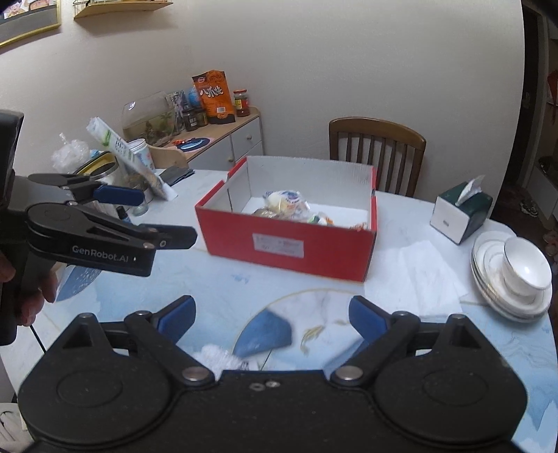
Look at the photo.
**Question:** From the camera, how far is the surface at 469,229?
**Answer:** ~420 mm

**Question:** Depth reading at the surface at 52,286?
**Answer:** ~145 mm

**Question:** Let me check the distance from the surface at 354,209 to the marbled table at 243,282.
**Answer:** ~289 mm

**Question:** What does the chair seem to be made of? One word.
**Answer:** Wood

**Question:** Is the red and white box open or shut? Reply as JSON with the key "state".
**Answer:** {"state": "open"}

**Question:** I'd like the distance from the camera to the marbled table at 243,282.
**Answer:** ~420 mm

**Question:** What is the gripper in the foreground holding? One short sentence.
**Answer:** The gripper in the foreground isn't holding anything.

